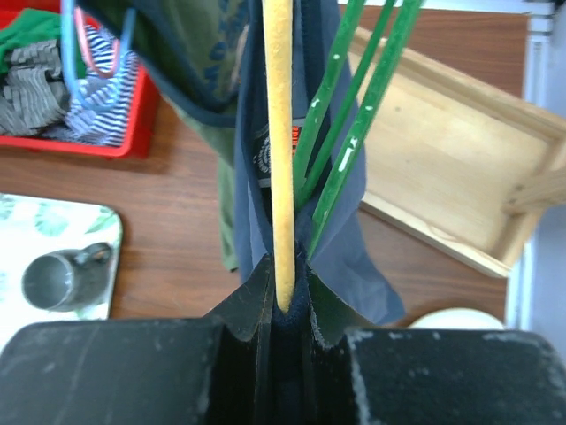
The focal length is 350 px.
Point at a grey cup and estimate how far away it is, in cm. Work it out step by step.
Location: (64, 281)
Edge pixels: (63, 251), (74, 309)
Apparent span = sqrt((74 - 63)^2 + (309 - 251)^2) = 59 px
Real span: about 8.8 cm
Depth = focal length * real span / apparent span = 350 * 8.8 / 59 = 52.2 cm
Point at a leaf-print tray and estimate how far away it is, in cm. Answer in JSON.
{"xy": [38, 226], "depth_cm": 60.1}
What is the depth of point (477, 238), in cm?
52.0
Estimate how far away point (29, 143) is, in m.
0.54
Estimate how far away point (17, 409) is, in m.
0.03
